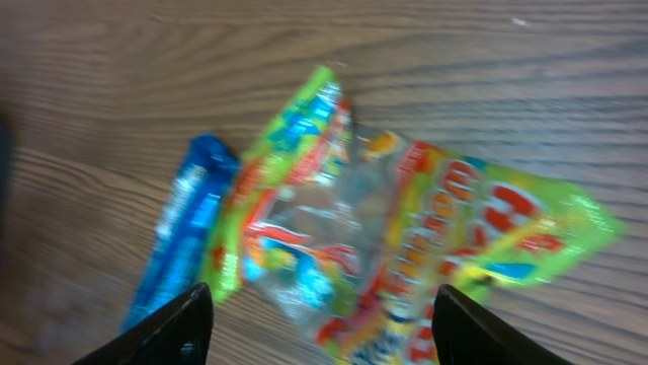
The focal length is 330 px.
Suppose a hand presses on the camera-view left side of the blue bar wrapper at (210, 166) and shoves it sideways; will the blue bar wrapper at (210, 166) go away from the gripper or toward the gripper? toward the gripper
If the two vertical halves of the frame changed places, would the blue bar wrapper at (210, 166) be found to the right of the centre line? yes
